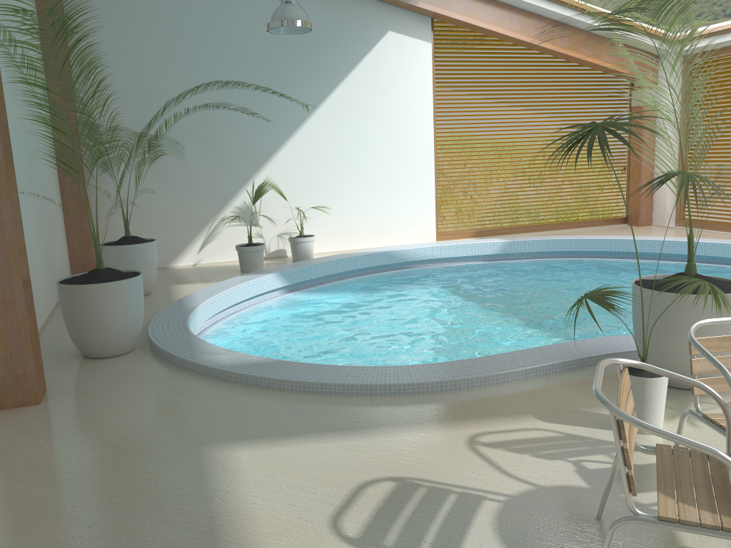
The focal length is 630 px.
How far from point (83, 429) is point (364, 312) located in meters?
3.98

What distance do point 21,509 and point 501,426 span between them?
97.0 inches

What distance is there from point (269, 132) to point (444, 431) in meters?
7.06

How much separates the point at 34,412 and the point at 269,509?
2.13m

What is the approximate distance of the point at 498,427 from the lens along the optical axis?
11.7 feet

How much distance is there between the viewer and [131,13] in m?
8.77

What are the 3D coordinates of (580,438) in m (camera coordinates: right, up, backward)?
(1.15, -0.88, -3.39)

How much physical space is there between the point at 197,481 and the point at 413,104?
27.2ft

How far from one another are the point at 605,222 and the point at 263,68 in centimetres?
698

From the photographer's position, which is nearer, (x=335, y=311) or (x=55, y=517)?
(x=55, y=517)

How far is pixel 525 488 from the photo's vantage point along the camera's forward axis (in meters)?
2.92

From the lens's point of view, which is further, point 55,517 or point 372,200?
point 372,200

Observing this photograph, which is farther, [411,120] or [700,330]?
[411,120]

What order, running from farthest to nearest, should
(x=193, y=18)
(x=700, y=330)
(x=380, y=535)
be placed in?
1. (x=193, y=18)
2. (x=700, y=330)
3. (x=380, y=535)

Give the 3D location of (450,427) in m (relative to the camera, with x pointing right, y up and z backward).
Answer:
(0.48, -0.87, -3.60)

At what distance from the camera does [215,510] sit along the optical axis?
2852 millimetres

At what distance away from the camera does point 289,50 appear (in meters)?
9.54

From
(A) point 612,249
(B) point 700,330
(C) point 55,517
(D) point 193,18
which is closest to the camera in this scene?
(C) point 55,517

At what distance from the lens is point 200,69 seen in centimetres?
918

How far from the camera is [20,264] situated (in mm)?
4074

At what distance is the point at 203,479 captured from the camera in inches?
124

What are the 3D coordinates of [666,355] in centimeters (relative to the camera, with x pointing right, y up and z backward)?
(187, -51, -392)

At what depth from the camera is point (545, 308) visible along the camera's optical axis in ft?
23.5
